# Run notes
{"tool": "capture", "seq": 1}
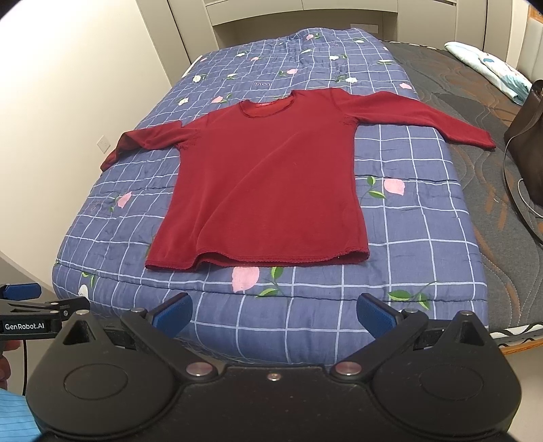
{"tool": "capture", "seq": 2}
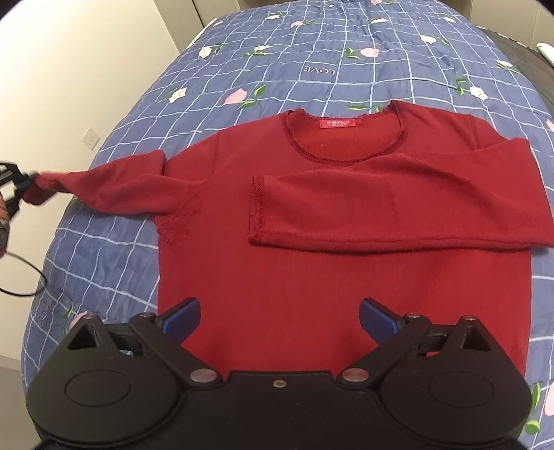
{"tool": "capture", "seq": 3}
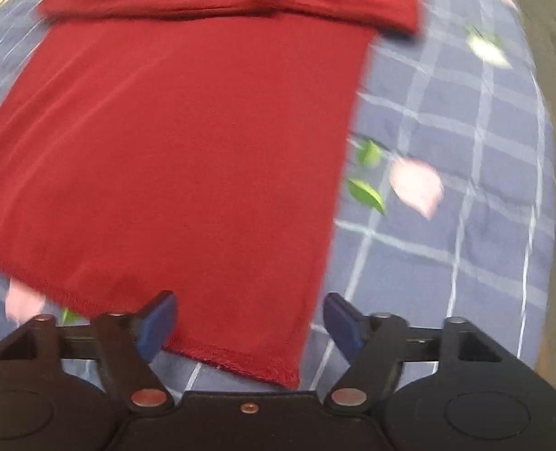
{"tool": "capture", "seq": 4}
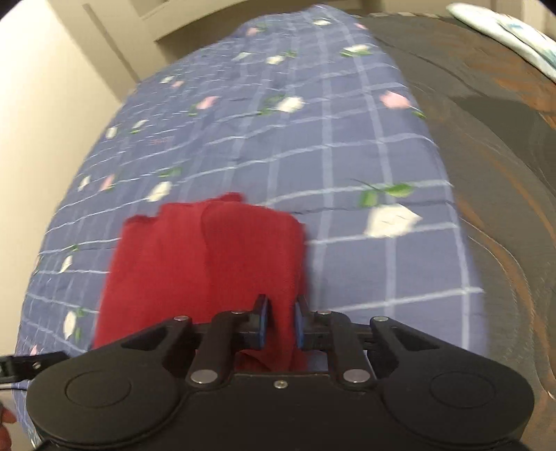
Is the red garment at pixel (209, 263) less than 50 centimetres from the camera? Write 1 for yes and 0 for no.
1
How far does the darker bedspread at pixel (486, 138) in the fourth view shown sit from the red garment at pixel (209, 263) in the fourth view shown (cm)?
approx 41.8 centimetres
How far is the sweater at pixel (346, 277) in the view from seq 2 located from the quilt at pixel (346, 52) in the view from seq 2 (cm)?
Straight line: 47.2 centimetres.
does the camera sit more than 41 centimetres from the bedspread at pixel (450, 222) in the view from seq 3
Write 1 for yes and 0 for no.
0
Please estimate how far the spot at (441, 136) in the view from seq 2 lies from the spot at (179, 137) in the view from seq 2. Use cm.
I'd say 38.4 centimetres.
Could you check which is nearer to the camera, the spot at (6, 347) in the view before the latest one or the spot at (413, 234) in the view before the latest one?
It's the spot at (6, 347) in the view before the latest one.
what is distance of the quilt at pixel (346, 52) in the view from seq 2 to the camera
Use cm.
Maybe 42.2 centimetres.
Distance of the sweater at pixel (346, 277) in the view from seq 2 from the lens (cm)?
It's 22.1 centimetres away.
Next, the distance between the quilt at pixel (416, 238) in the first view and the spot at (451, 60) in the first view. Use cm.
About 120.1 centimetres apart.
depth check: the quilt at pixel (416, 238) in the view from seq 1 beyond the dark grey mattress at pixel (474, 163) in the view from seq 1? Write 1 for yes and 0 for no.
0
